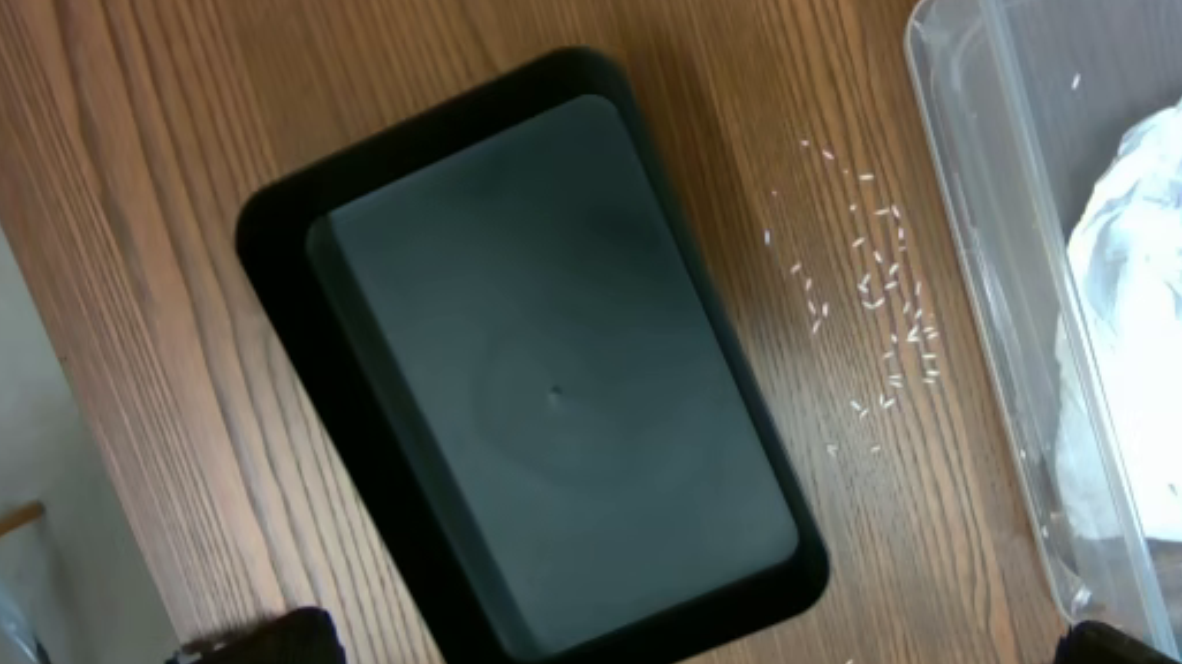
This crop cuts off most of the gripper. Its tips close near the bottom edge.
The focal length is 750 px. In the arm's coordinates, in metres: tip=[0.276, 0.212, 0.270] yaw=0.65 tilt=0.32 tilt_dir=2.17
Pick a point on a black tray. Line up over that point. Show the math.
Black tray: pixel (473, 266)
Going straight down, the gripper lands at: (691, 379)
Offset right in the picture ≈ -0.106 m
Offset up in the picture ≈ 0.054 m
Picture right, in the arm's axes = (cos(yaw), sin(yaw)) = (cos(0.65), sin(0.65)) = (0.796, 0.605)
Picture up, in the arm's axes = (-sin(yaw), cos(yaw)) = (-0.605, 0.796)
Move = offset right * picture right + offset up * picture up = -0.106 * (0.796, 0.605) + 0.054 * (-0.605, 0.796) = (-0.117, -0.021) m
Goal = tip + move = (0.276, 0.212) + (-0.117, -0.021) = (0.159, 0.191) m
Distance to move = sqrt((-0.117)^2 + (-0.021)^2) = 0.119 m
Already lined up (within 0.02 m)? 0.119 >= 0.02, so no
